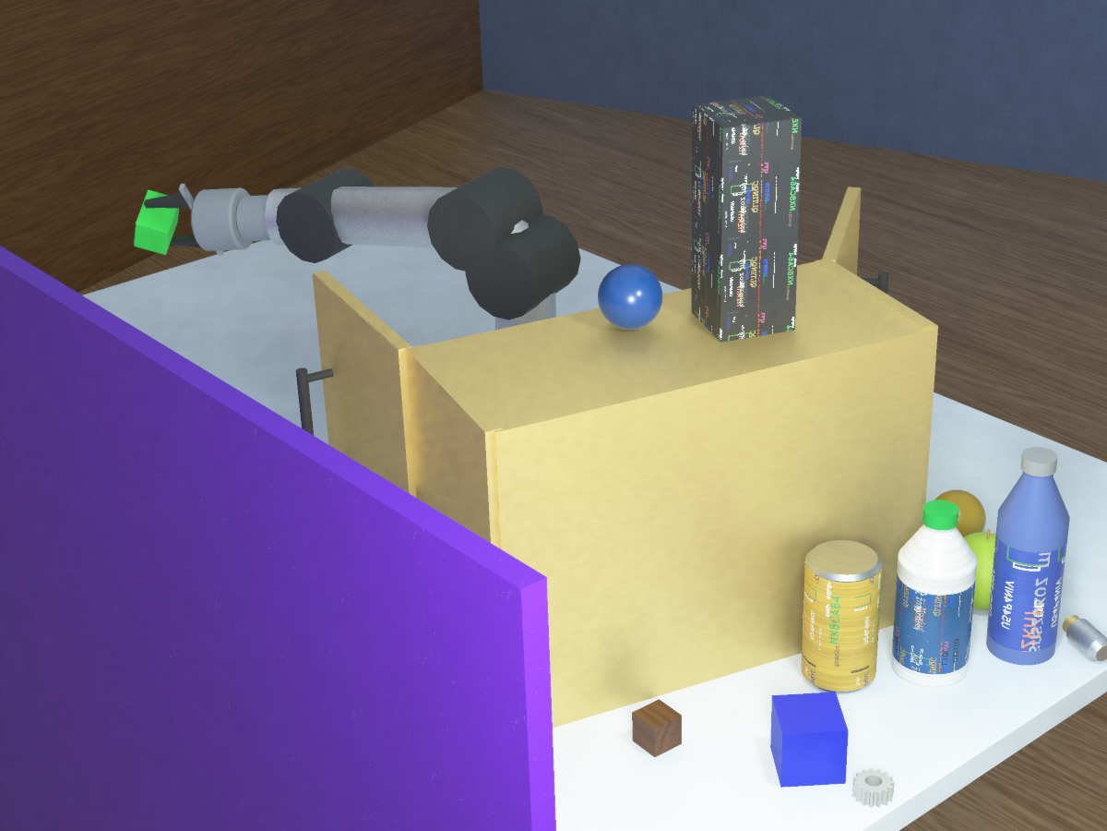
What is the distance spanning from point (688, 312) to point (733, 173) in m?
0.167

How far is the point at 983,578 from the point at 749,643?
231 millimetres

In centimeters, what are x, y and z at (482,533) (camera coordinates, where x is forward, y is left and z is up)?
(150.0, 5.8, -9.6)

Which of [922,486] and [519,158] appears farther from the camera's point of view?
[519,158]

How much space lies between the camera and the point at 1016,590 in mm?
1618

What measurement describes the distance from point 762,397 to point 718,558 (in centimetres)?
15.1

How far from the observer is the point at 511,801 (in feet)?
3.874

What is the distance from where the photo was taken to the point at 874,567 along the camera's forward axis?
5.169 ft

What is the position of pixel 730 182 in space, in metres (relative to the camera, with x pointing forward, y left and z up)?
(1.512, -0.145, 0.191)

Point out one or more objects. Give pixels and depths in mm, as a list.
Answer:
- gear [873,788]: 1480 mm
- block [155,226]: 2261 mm

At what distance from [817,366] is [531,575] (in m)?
0.522

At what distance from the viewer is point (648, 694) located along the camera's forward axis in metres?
1.618

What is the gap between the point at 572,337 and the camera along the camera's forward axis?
5.231 ft

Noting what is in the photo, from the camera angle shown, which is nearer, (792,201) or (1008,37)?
(792,201)

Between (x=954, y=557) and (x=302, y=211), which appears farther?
(x=302, y=211)

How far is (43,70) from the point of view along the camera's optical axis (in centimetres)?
424.4

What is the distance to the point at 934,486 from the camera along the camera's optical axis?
6.379 feet

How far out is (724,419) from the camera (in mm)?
1530
